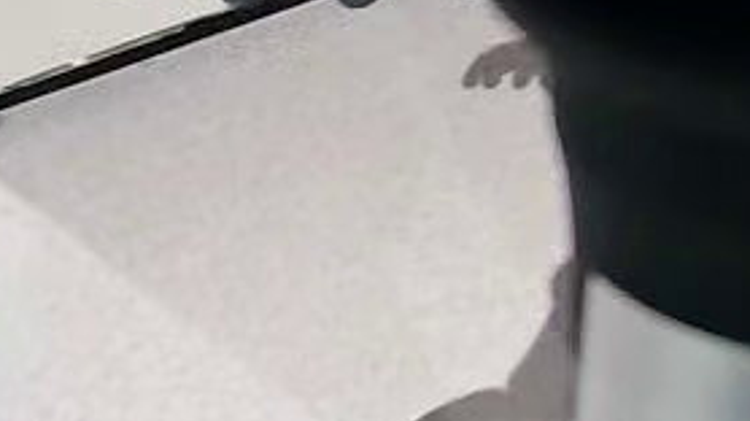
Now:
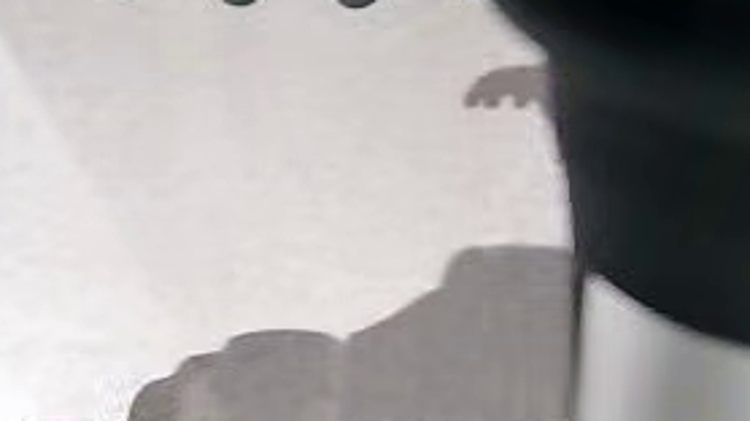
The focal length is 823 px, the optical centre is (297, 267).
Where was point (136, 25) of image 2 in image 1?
[184, 160]
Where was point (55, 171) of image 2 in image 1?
[167, 336]
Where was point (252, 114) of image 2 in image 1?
[327, 203]
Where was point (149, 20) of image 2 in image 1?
[196, 149]
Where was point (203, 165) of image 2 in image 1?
[303, 271]
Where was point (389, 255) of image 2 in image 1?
[521, 279]
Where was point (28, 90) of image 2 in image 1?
[110, 271]
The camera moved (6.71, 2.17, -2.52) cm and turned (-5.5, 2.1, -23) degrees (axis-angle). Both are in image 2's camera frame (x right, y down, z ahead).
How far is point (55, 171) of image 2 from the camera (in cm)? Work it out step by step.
Match in image 1: (167, 336)
Lens distortion: small
With the camera's turn undone = (167, 336) rotated by (5.5, -2.1, 23) degrees = (136, 197)
Parallax in x = 136 - 55 = 81 px
Pixels from centre = 136 - 297 = -161 px
Depth = (focal length * move right - pixels from centre * move ahead) / parallax = (823 * 6.71 - (-161) * (-2.52)) / 81 = (5522.33 - 405.72) / 81 = 5116.61 / 81 = 63.2 cm
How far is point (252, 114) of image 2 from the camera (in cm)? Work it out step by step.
Match in image 1: (327, 203)
Lens distortion: small
With the camera's turn undone = (327, 203) rotated by (5.5, -2.1, 23) degrees = (336, 136)
Parallax in x = 336 - 252 = 84 px
Pixels from centre = 336 - 297 = 39 px
Depth = (focal length * move right - pixels from centre * move ahead) / parallax = (823 * 6.71 - 39 * (-2.52)) / 84 = (5522.33 - (-98.28)) / 84 = 5620.61 / 84 = 66.9 cm
